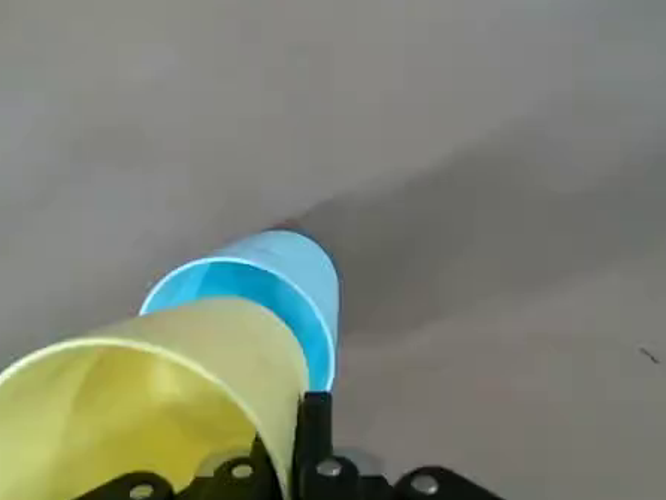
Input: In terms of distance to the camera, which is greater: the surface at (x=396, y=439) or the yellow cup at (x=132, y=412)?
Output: the surface at (x=396, y=439)
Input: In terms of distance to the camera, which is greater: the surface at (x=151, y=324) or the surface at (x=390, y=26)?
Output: the surface at (x=390, y=26)
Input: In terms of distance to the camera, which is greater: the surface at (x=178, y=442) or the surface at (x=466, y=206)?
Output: the surface at (x=466, y=206)
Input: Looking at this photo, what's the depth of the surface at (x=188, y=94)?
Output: 27.9 cm
